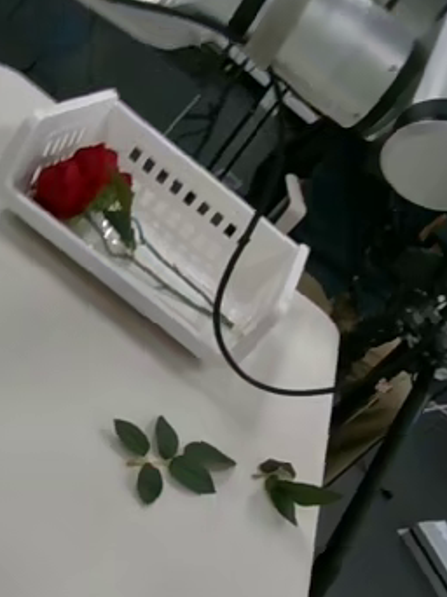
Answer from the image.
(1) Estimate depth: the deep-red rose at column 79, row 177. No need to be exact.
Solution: ~848 mm.
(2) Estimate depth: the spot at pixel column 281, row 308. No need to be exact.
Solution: ~814 mm.
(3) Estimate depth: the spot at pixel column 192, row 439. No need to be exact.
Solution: ~723 mm.
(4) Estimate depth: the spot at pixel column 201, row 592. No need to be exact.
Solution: ~570 mm.
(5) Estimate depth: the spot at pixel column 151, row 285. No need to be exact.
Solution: ~890 mm.
